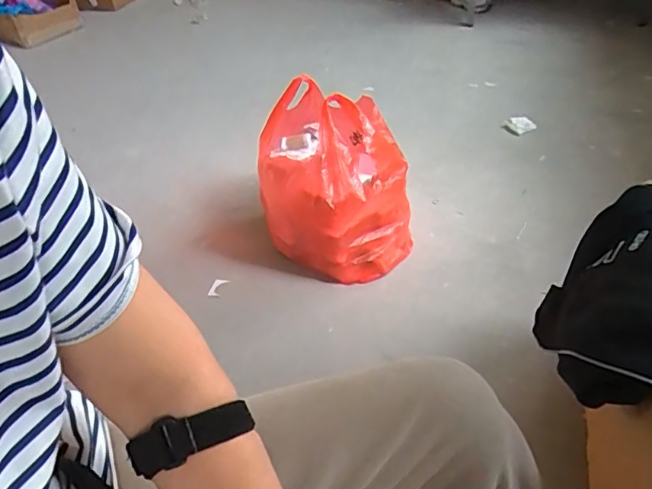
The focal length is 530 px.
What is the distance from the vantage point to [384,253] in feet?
4.326

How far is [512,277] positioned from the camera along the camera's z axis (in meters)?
1.286

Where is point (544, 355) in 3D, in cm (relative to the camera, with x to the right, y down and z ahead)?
(41.8, 21.2, 101.8)

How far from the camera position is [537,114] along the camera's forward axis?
1796 millimetres

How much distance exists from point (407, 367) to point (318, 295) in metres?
0.765

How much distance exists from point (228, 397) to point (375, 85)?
1.947 meters

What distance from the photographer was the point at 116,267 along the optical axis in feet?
0.879

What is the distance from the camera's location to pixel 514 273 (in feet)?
4.253

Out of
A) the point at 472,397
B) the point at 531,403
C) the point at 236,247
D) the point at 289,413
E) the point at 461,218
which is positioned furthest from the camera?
the point at 236,247

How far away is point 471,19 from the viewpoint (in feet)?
8.021

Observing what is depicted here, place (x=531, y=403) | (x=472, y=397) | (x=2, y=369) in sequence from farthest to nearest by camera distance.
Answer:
(x=531, y=403) > (x=472, y=397) > (x=2, y=369)

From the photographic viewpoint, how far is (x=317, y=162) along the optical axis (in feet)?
3.934

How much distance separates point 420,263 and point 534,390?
448 millimetres

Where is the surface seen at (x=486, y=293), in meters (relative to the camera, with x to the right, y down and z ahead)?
(0.381, 0.117, 1.266)

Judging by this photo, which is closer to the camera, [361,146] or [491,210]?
[361,146]

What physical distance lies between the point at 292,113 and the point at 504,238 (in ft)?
2.078

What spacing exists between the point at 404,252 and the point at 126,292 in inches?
43.61

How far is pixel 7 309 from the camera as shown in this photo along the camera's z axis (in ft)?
0.704

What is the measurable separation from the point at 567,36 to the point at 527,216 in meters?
1.042

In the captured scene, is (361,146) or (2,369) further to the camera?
(361,146)

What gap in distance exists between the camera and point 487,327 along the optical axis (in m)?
1.141

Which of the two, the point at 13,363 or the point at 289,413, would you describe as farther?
the point at 289,413

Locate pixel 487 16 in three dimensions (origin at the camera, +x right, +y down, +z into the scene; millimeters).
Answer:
(742, -1046, 2446)
